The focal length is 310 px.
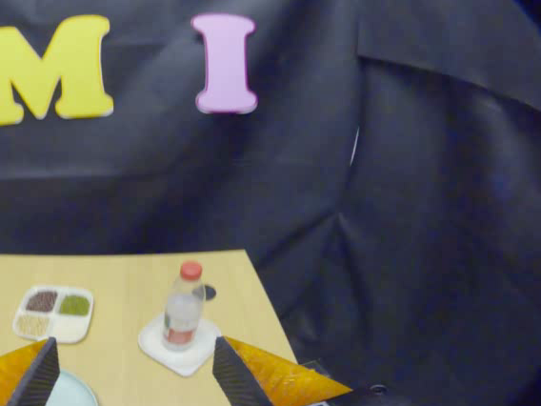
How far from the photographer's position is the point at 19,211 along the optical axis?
1.970 ft

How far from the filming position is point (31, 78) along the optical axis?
0.50 metres

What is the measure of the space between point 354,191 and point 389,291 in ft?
1.14

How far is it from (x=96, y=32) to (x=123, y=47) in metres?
0.08

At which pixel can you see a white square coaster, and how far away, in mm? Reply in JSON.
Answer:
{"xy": [179, 351], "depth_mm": 462}

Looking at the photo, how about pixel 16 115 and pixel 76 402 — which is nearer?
pixel 76 402

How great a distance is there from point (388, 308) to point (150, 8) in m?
1.10

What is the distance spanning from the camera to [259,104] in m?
0.79

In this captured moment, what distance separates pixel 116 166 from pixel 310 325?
2.972ft

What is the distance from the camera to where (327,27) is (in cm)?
75.3

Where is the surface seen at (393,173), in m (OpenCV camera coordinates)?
(0.356, -0.089, 0.803)

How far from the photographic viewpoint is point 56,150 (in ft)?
1.96

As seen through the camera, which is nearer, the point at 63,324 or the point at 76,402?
the point at 76,402

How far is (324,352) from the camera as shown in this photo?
988 millimetres

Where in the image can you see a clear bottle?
[185,308]

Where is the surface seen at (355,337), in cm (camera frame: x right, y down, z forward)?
(32.2, 47.3, 88.6)

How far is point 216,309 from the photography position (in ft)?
1.95

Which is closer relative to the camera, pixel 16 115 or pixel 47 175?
pixel 16 115

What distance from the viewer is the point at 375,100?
81.1cm

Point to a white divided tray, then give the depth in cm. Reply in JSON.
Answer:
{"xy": [54, 314], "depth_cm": 44.1}
